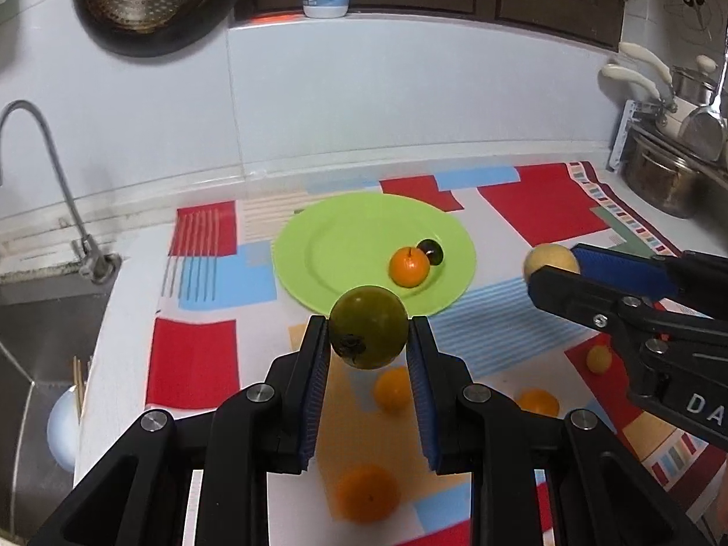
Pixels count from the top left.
Which of the small dark fruit located at x=432, y=251 or the round green fruit located at x=368, y=333 would a ball rolled straight from the camera at constant speed take longer to hit, if aimed at each in turn? Answer: The small dark fruit
If the only one of the round green fruit located at x=368, y=333 and the orange fruit located at x=407, y=266 left unmoved is the one nearest the lens, is the orange fruit located at x=407, y=266 left unmoved? Answer: No
